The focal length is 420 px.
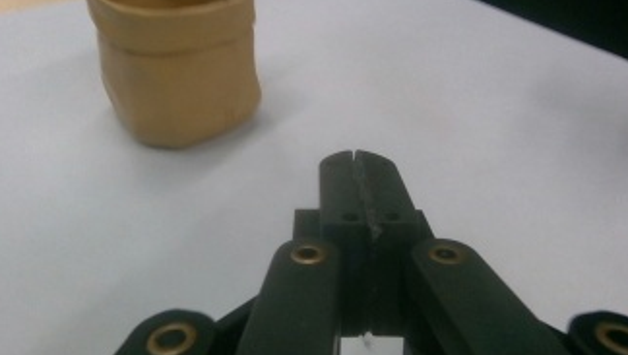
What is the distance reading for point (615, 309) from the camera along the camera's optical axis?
0.204m

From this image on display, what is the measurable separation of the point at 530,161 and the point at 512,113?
5.5 cm

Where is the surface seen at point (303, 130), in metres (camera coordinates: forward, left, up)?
(0.257, 0.007, 0.029)

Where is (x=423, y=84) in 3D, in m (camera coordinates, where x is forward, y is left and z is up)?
(0.322, -0.084, 0.072)

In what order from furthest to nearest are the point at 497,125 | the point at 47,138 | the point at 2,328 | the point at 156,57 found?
the point at 497,125 → the point at 47,138 → the point at 156,57 → the point at 2,328

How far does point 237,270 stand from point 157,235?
4.0 centimetres

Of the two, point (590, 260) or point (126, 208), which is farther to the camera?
point (590, 260)

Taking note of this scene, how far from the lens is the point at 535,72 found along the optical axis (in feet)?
1.212

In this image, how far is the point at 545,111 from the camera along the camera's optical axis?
1.062 feet

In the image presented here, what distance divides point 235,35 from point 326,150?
8.5 centimetres

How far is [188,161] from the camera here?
0.223 metres

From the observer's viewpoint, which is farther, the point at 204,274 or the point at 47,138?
the point at 47,138

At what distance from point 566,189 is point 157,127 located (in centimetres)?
24.5

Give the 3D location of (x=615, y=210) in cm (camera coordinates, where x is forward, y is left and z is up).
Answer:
(25.6, -18.4, -2.0)

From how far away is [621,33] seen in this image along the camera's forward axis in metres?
0.606

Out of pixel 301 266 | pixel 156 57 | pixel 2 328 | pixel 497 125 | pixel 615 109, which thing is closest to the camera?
pixel 301 266

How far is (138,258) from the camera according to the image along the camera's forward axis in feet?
0.587

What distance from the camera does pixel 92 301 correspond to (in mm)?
163

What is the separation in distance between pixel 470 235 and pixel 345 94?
0.129 metres

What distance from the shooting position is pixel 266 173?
22.7 cm

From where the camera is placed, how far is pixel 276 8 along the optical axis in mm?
371

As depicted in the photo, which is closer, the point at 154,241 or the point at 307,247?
the point at 307,247

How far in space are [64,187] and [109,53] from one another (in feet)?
0.219
